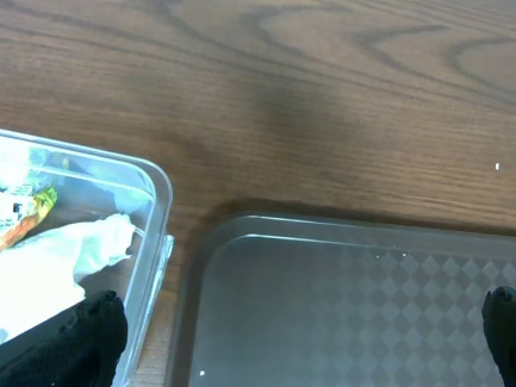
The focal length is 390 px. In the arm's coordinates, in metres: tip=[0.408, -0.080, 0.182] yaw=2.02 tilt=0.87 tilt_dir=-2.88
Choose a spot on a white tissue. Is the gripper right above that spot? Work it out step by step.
White tissue: at (28, 287)
Going straight down, the gripper lands at: (241, 325)
Gap right in the image ~ -0.129 m
Gap up in the image ~ 0.019 m
Image right, in the arm's axes = (cos(yaw), sin(yaw)) = (cos(2.02), sin(2.02)) = (-0.434, 0.901)
Image up, in the arm's axes = (-sin(yaw), cos(yaw)) = (-0.901, -0.434)
Move = gap right * image right + gap up * image up = -0.129 * (-0.434, 0.901) + 0.019 * (-0.901, -0.434) = (0.039, -0.124) m
New position = tip + move = (0.408, -0.080) + (0.039, -0.124) = (0.447, -0.204) m
Distance to move = sqrt(0.039**2 + (-0.124)**2) = 0.130 m
Lined up (within 0.02 m)? 0.130 >= 0.02, so no
